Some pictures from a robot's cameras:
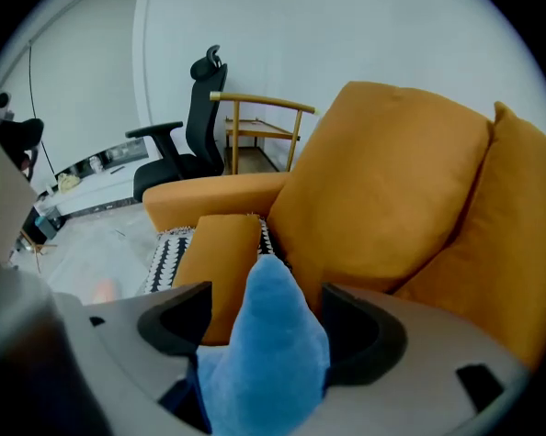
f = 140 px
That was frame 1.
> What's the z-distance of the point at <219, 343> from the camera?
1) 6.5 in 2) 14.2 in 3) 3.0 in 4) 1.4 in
1)
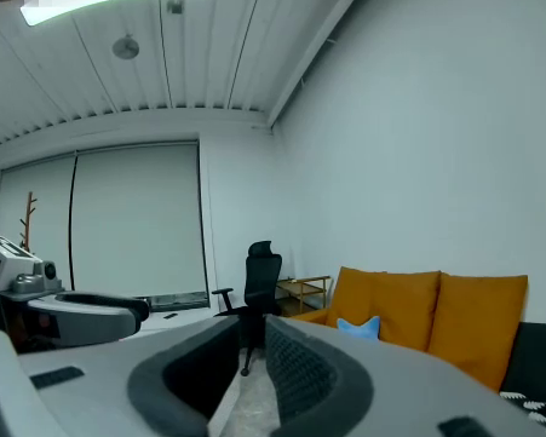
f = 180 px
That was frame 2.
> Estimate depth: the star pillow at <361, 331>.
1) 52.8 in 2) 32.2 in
2)
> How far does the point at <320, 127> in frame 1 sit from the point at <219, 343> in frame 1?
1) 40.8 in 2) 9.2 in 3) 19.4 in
3)
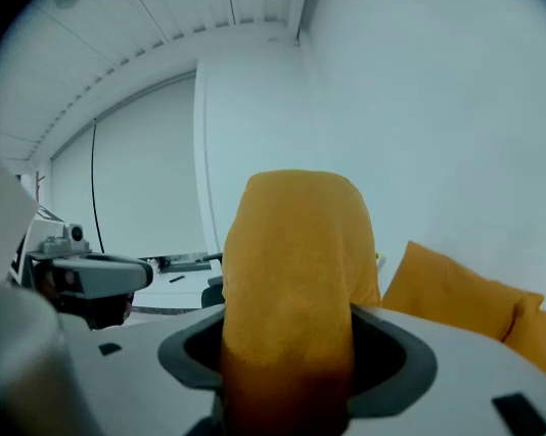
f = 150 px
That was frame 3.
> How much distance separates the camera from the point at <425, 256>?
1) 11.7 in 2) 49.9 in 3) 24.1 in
1)
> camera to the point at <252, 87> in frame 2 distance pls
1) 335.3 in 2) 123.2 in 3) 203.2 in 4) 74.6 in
4)
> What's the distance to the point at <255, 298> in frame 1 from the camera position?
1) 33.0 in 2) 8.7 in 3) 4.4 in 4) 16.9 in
3)
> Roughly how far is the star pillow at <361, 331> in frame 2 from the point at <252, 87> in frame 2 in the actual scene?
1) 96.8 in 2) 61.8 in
1)
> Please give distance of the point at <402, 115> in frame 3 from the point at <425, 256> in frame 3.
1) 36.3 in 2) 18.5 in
2)
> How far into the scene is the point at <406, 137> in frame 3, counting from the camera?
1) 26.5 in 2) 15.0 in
2)
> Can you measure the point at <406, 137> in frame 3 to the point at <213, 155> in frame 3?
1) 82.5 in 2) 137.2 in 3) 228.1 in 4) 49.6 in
4)
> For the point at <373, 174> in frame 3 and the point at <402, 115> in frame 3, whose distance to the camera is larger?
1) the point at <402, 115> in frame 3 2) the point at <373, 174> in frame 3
2)
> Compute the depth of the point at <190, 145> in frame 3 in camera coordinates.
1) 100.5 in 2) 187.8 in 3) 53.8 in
3)
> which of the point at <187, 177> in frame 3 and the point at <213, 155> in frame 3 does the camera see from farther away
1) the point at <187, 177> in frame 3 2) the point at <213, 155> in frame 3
1)
